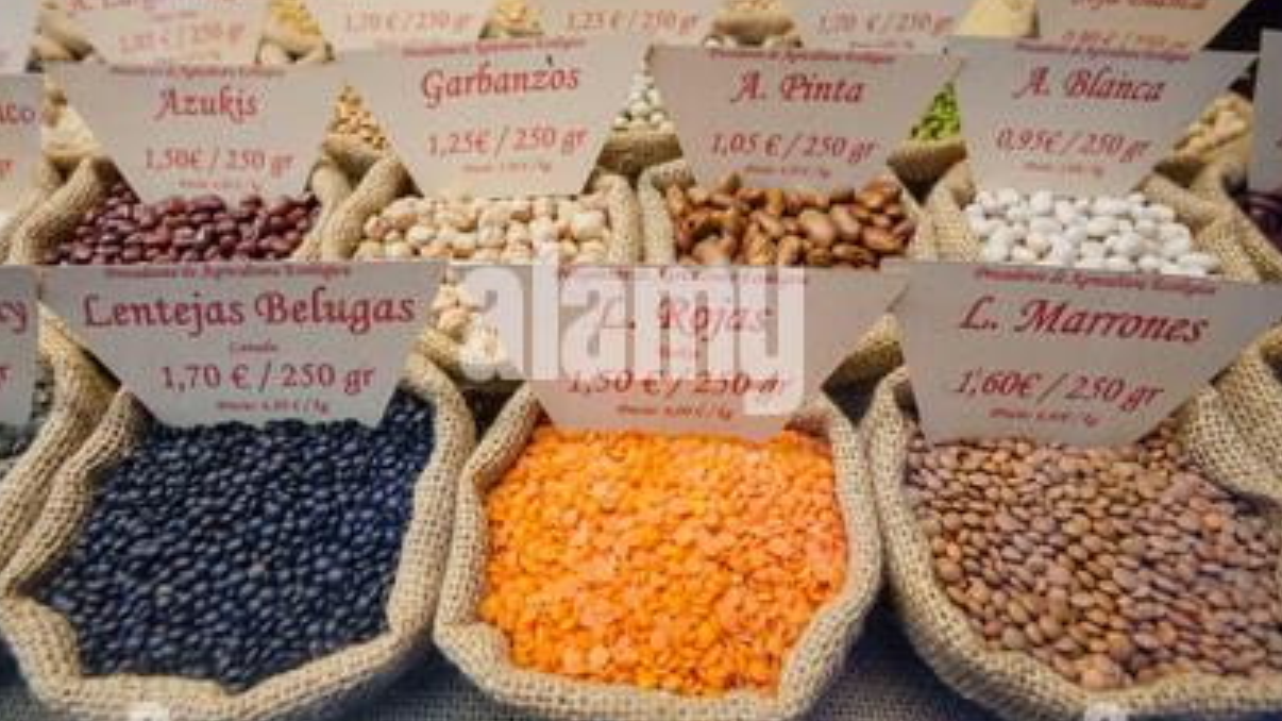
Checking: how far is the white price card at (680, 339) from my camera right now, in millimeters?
roughly 462 mm
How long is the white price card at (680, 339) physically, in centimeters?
roughly 10 cm
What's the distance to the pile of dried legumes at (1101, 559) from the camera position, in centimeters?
roughly 45 cm
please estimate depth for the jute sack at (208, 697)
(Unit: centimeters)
roughly 42 cm
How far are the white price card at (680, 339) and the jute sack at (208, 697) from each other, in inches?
roughly 6 in
